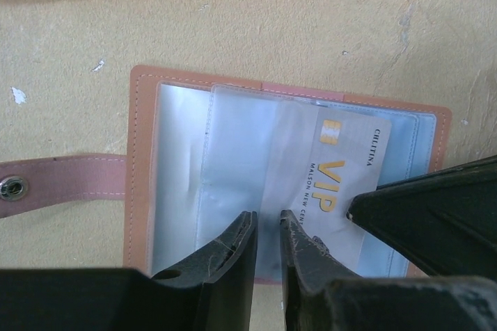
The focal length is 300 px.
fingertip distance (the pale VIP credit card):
2 inches
